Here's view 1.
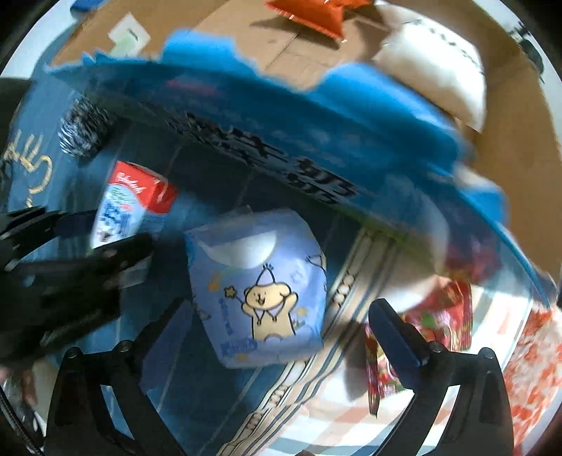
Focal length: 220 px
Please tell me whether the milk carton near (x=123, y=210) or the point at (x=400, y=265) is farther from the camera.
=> point at (x=400, y=265)
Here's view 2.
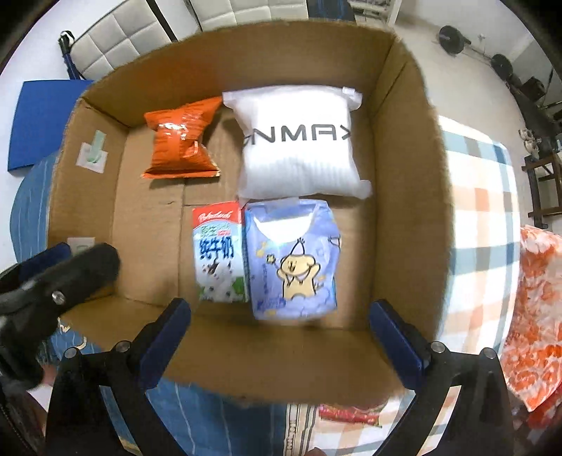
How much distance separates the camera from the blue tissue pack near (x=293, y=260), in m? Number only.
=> 0.16
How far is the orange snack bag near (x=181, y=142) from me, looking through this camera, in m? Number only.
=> 0.16
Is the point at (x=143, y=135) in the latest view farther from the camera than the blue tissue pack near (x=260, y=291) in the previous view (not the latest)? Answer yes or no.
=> yes
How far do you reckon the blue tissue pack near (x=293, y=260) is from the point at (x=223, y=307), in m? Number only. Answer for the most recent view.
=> 0.09
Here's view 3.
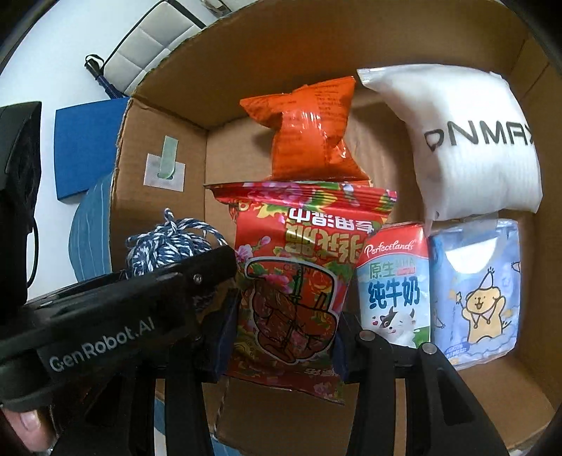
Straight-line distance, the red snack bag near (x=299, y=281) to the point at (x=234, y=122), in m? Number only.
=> 0.17
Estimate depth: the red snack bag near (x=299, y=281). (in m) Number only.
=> 0.09
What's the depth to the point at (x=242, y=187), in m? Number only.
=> 0.09
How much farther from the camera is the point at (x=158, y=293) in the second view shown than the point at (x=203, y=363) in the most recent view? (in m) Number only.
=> 0.14
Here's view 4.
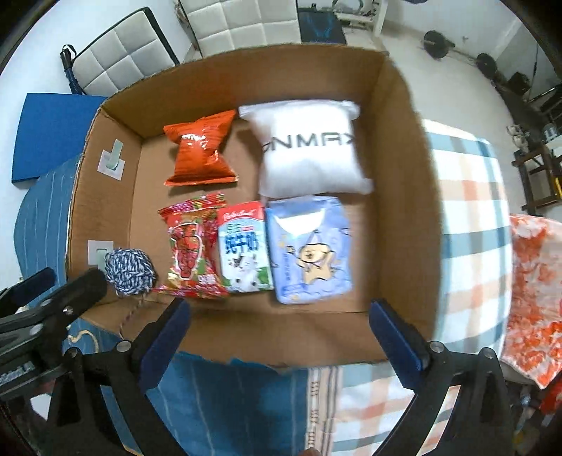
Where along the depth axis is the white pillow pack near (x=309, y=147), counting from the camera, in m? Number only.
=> 0.18
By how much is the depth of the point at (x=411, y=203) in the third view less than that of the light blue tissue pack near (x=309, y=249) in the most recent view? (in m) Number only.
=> 0.08
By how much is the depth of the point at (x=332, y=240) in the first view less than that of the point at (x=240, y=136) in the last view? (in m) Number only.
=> 0.10
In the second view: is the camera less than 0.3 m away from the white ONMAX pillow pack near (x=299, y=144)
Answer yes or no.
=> yes
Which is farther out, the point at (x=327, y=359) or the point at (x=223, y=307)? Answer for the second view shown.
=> point at (x=223, y=307)
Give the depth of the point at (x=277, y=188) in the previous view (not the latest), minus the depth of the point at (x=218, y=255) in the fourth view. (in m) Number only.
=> -0.12
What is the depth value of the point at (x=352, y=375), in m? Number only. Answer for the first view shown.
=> 0.15
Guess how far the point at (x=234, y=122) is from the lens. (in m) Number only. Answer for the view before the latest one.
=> 0.18
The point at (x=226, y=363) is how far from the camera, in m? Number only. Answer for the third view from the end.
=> 0.13
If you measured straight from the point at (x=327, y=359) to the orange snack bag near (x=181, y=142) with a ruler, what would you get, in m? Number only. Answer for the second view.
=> 0.21
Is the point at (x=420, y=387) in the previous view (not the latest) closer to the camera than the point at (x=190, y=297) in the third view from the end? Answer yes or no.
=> yes
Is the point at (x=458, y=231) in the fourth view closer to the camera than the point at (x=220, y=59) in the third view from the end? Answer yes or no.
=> no
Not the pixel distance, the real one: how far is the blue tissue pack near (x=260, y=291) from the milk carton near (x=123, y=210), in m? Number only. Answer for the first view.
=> 0.11
